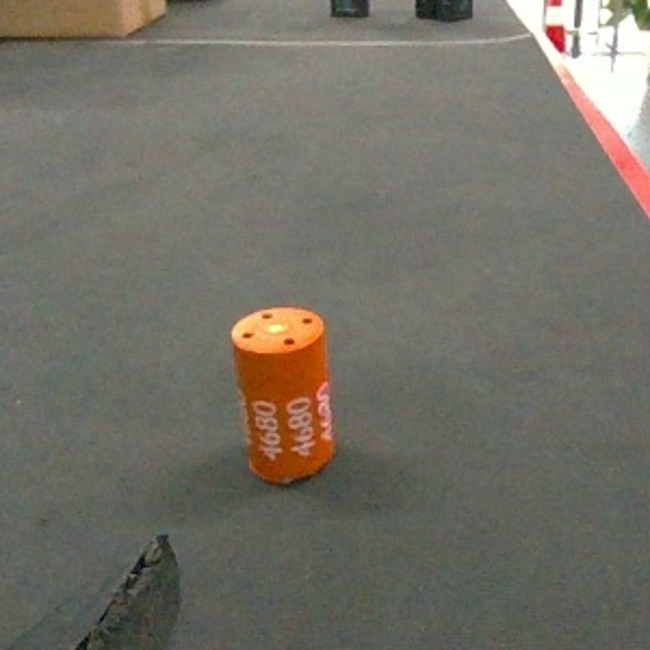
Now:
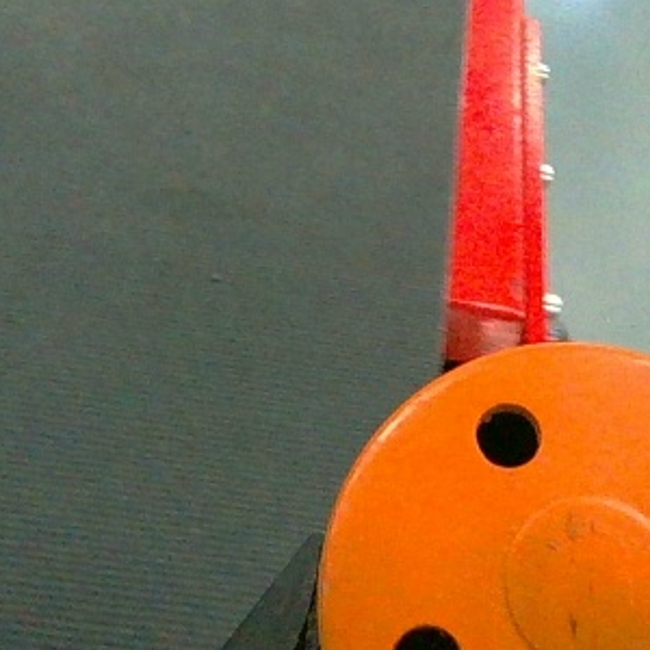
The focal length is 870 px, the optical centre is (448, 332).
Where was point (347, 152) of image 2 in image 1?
out of view
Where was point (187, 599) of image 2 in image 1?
out of view
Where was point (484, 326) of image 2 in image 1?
out of view
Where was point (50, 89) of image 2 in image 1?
[475, 395]
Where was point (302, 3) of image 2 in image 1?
[588, 311]
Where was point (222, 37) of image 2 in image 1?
[555, 343]
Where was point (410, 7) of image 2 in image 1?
out of view
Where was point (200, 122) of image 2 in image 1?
[582, 399]
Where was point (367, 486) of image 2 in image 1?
moved
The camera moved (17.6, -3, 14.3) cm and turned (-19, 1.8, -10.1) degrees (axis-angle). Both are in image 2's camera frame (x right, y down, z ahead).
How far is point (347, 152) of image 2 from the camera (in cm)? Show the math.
Same point in image 1: out of view, so can't triangulate
Estimated depth ≈ 36.8 cm
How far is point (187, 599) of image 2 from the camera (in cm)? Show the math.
Same point in image 1: out of view, so can't triangulate
Estimated depth ≈ 23.4 cm
